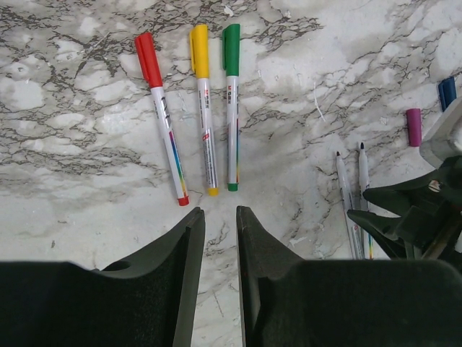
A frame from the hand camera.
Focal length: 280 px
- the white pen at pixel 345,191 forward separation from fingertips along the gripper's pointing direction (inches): 4
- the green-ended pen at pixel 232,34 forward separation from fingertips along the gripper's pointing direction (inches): 6
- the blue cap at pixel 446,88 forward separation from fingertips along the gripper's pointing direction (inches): 7
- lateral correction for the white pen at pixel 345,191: right
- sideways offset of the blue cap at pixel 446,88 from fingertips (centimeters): right: 24
